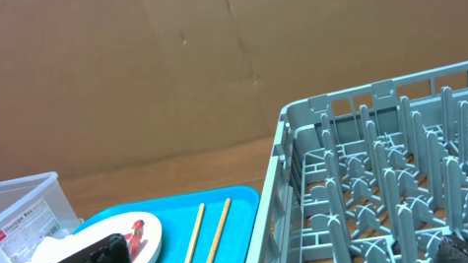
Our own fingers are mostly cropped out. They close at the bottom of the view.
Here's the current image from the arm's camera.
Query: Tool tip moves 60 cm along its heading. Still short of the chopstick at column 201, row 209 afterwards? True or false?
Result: False.
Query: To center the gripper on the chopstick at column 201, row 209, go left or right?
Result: Left.
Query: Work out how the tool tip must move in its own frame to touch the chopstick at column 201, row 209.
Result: Left 11.7 cm; down 21.8 cm; forward 30.2 cm.
